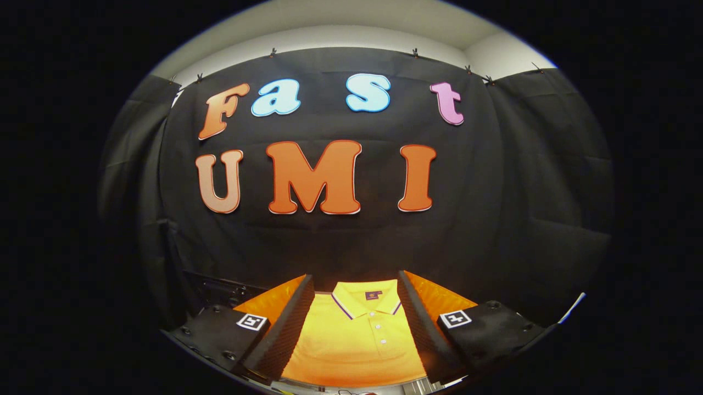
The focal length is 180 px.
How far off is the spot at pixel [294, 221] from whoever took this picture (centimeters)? 70.0
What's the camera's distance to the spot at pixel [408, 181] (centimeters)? 72.9
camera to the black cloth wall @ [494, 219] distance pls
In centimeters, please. 81.8
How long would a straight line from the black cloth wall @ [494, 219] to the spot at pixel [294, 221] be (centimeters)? 109.6
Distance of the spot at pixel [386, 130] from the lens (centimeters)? 69.3
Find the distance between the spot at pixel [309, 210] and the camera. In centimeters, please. 69.8
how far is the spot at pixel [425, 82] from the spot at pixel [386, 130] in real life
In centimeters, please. 46.3
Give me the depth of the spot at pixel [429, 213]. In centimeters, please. 76.0
